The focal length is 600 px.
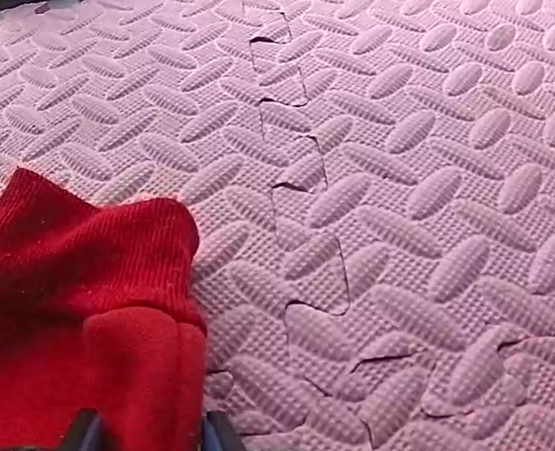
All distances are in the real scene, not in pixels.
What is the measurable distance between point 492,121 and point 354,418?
0.512 feet

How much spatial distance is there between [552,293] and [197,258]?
12.9 cm

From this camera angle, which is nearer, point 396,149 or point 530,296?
point 530,296

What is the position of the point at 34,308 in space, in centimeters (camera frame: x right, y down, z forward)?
(-7.6, 2.6, 17.7)

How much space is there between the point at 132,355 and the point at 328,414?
0.209 ft

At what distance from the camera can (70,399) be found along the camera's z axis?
0.520 ft

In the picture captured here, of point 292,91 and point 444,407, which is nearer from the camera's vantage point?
point 444,407

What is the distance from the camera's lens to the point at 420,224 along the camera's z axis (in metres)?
0.223

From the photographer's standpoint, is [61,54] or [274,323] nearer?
[274,323]

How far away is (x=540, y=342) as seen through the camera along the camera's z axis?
0.613 feet

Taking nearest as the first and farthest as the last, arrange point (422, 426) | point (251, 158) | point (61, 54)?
1. point (422, 426)
2. point (251, 158)
3. point (61, 54)

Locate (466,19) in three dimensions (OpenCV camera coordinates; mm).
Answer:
(112, -118, 323)

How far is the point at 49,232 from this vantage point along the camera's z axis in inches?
7.33

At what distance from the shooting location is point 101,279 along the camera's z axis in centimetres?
17.7

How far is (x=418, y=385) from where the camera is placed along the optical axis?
0.180 meters

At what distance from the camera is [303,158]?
251mm

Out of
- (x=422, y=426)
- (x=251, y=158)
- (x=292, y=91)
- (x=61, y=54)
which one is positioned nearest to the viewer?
(x=422, y=426)

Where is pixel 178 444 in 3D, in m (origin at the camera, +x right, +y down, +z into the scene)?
(-0.021, 0.050, 0.129)

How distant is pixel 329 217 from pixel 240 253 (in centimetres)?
3.7

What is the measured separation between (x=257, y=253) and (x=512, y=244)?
0.315 ft

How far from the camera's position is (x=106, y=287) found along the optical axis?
0.572 ft

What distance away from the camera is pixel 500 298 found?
199 millimetres

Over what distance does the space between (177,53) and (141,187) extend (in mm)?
100
